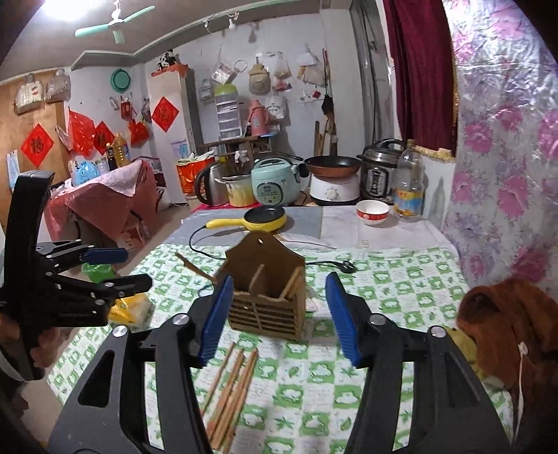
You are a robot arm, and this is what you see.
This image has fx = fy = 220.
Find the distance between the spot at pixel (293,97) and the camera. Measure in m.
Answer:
The spot at pixel (293,97) sits about 2.06 m away.
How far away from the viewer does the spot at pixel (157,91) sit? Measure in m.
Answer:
Estimated at 1.87 m.
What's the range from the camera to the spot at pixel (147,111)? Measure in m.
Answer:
It's 2.20 m away.
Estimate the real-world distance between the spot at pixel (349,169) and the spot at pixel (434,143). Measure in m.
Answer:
My estimate is 0.38 m.
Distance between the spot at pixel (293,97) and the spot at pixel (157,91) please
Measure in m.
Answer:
They're about 1.61 m apart.
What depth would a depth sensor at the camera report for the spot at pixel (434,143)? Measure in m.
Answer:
Roughly 0.64 m.
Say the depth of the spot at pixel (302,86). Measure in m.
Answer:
1.98 m from the camera.
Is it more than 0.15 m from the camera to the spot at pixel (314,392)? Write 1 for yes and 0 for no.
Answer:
1
